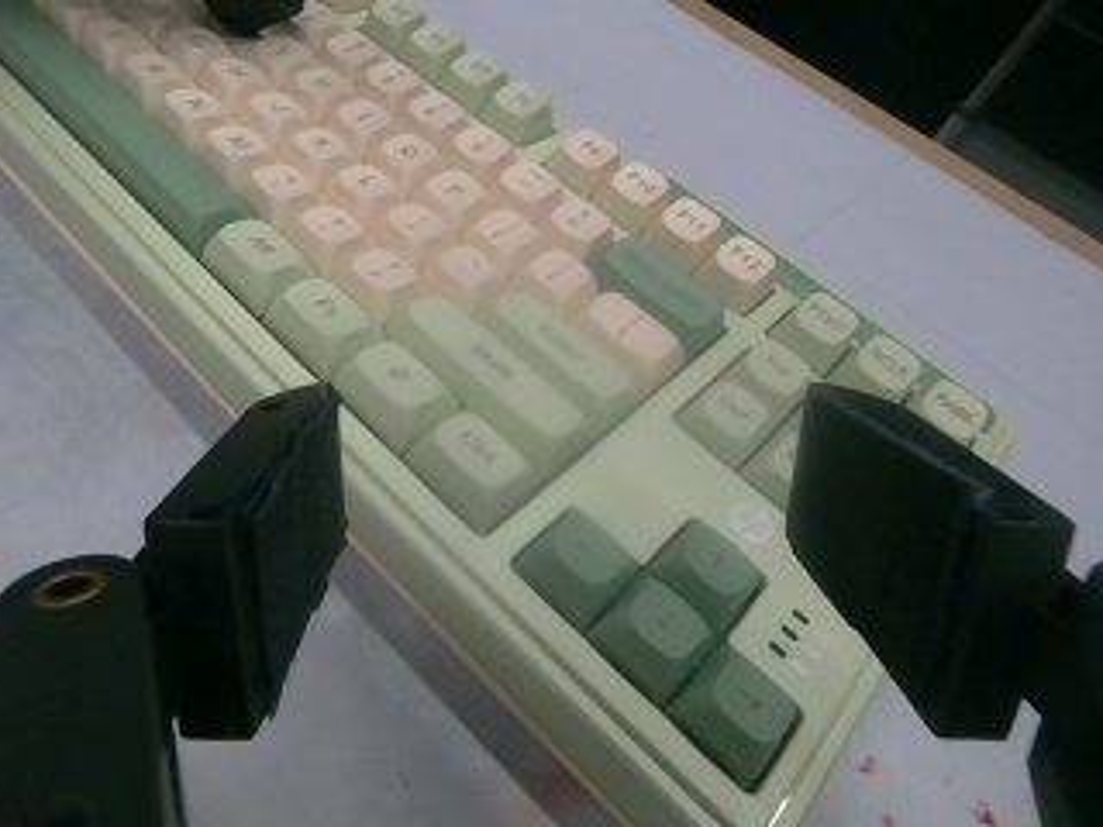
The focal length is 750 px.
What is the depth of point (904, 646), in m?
0.080
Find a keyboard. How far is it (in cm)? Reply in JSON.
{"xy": [367, 225], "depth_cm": 19.0}
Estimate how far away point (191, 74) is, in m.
0.212
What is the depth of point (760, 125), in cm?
36.4
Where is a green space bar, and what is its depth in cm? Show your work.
Location: (136, 146)
Edges: (75, 137), (122, 91)
Size in the image = √((122 − 75)² + (137 − 91)²) = 66 px
Actual size ≈ 1.7 cm
Distance = focal length × actual size / size in the image = 750 × 1.7 / 66 = 19.3 cm
